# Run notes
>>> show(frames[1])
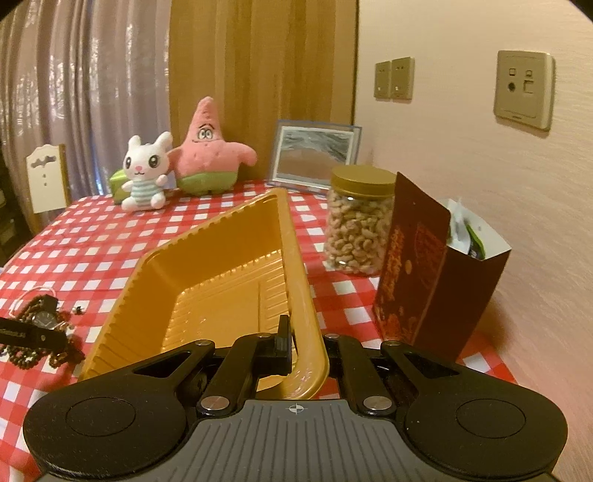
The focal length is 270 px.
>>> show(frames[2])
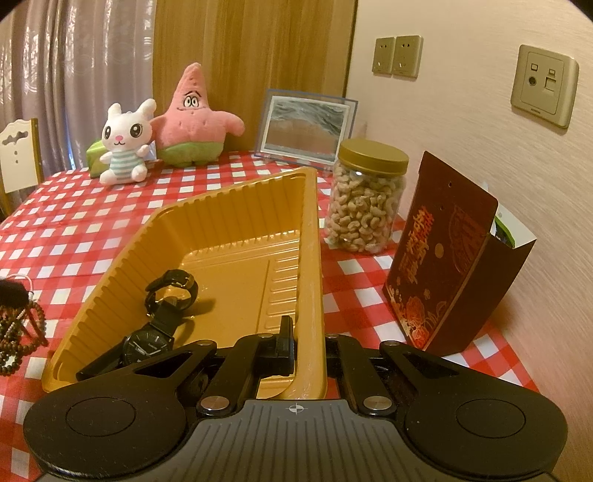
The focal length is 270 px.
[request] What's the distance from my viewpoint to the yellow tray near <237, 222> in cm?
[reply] 29.1 centimetres.
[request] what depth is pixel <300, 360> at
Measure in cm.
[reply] 9.3 centimetres.
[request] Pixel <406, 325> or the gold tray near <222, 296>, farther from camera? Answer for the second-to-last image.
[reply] The gold tray near <222, 296>.
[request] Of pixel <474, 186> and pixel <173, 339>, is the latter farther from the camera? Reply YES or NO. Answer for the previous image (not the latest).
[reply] NO.
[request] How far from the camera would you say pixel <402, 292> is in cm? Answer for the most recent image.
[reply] 26.5 centimetres.
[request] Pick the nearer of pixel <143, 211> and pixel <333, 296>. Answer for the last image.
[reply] Pixel <333, 296>.
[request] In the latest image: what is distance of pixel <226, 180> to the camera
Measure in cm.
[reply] 53.5 centimetres.
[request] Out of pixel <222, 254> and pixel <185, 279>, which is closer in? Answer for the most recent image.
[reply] Pixel <185, 279>.
